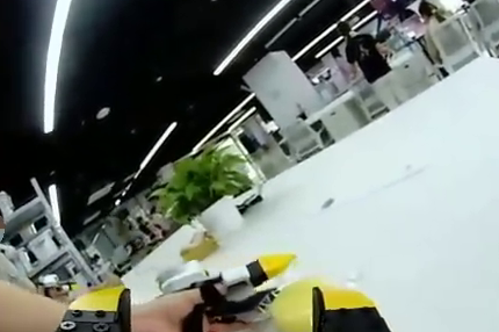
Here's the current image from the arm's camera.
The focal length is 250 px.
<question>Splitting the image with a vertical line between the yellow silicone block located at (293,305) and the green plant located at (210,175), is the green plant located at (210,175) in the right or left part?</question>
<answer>Left</answer>
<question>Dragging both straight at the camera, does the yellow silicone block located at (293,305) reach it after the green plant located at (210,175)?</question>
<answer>No</answer>
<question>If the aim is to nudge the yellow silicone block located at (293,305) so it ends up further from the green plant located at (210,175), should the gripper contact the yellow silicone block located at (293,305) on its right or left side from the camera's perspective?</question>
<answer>Left</answer>
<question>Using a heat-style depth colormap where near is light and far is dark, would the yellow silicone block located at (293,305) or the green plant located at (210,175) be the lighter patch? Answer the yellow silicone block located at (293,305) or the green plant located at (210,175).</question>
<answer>The yellow silicone block</answer>
